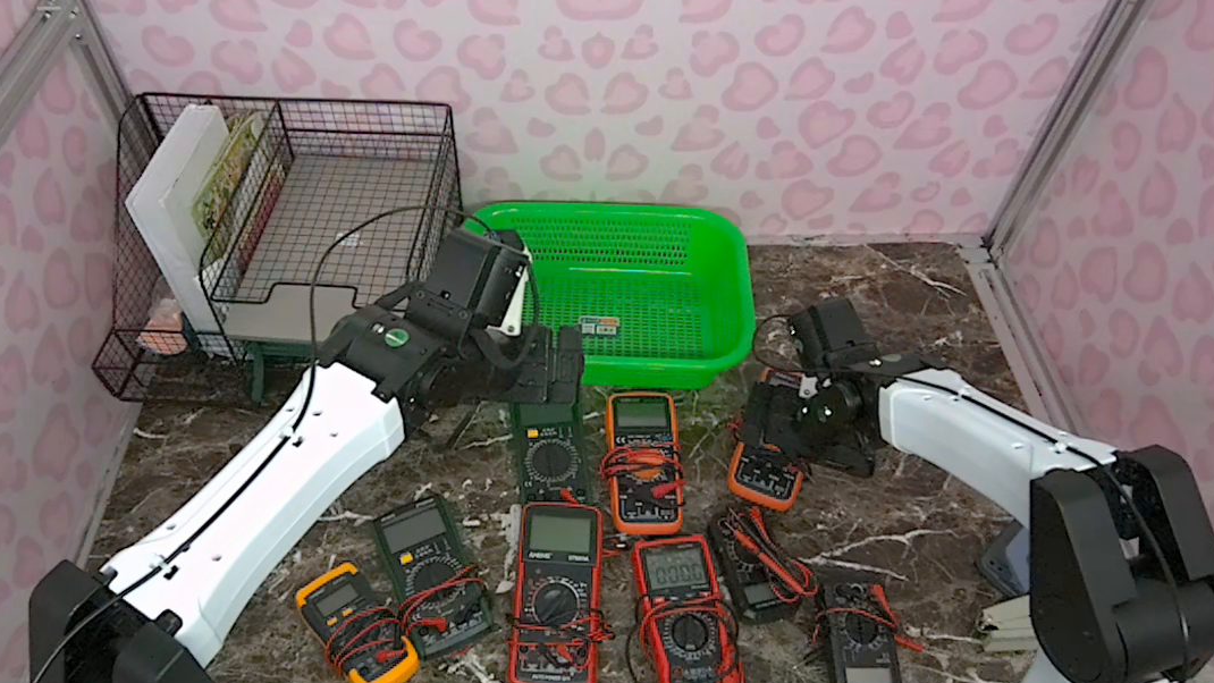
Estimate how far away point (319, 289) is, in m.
0.91
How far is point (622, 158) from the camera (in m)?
1.16
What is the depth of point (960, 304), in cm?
115.9
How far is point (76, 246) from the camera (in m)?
1.00
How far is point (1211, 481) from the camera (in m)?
0.90
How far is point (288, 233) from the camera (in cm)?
108.8
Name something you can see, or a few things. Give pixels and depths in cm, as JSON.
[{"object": "orange multimeter with leads", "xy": [648, 492], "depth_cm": 93.5}, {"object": "black clamp multimeter", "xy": [859, 614], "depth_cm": 83.9}, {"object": "dark green multimeter", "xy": [435, 562], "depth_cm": 89.3}, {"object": "black wire mesh rack", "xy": [246, 219], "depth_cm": 98.4}, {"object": "white board in rack", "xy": [162, 200], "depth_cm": 90.6}, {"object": "yellow multimeter", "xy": [361, 638], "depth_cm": 82.6}]
